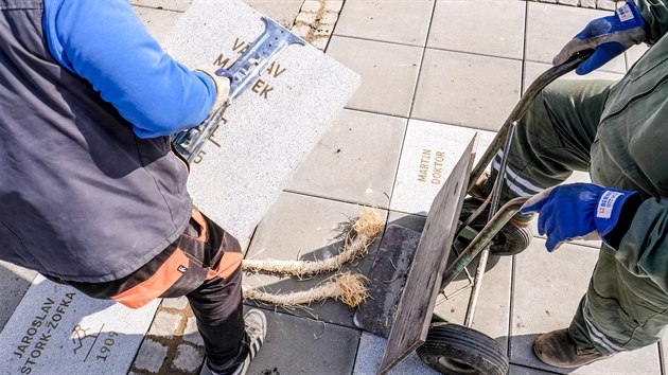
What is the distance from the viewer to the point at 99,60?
1.48 m

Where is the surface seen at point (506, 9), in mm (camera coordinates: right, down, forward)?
(1483, -1537, 4598)

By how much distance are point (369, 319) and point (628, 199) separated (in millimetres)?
1705

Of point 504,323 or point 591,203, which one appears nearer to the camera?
point 591,203

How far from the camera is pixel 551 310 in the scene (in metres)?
3.18

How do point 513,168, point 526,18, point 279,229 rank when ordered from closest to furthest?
point 513,168 < point 279,229 < point 526,18

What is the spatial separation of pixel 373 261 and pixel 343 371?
70cm

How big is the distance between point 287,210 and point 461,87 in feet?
5.51

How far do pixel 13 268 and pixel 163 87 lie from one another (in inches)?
96.9

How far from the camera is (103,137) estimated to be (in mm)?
1682

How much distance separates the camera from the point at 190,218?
7.29 ft

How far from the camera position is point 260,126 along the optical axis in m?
3.68

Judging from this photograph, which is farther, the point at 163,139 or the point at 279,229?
the point at 279,229

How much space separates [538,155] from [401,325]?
1.11 metres

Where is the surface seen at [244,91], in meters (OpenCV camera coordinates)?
(-0.62, -0.66, 3.70)

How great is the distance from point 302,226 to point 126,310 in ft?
3.94

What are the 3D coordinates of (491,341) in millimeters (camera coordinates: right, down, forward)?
(732, 717, 2484)

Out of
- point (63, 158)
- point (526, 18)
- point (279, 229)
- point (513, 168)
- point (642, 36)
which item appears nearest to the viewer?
point (63, 158)

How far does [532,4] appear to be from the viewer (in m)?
4.61

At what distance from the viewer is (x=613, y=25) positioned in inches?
95.0

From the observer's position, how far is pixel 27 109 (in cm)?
149

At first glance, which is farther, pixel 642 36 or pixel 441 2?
pixel 441 2

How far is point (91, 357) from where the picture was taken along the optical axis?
307 cm
